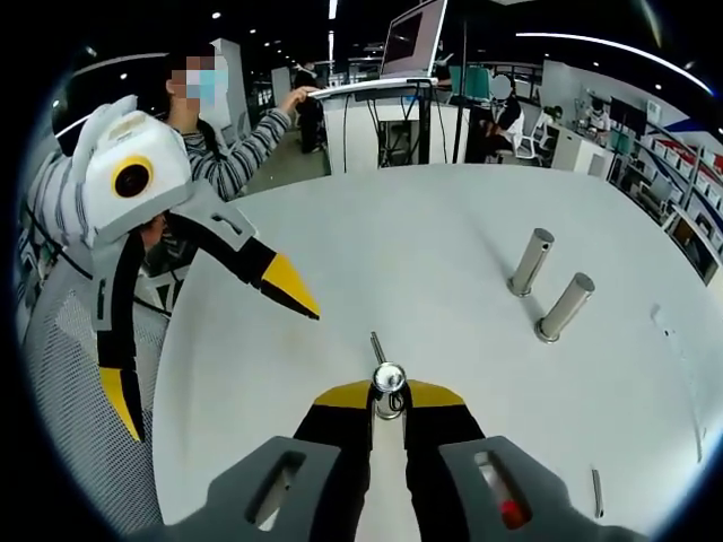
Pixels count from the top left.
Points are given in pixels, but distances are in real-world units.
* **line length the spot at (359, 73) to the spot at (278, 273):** 504.9cm
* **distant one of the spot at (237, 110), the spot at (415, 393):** The spot at (237, 110)
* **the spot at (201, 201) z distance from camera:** 12.6cm
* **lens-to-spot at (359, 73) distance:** 335.7cm
